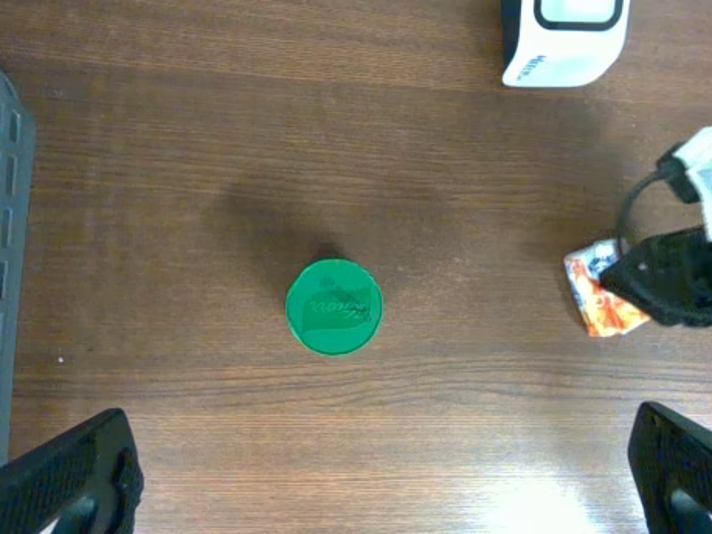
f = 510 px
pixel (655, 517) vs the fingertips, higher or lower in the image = lower
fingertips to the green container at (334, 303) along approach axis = 0.220 metres
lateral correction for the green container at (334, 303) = left
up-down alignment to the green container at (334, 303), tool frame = down: 0.107 metres
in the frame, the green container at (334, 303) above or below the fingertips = above
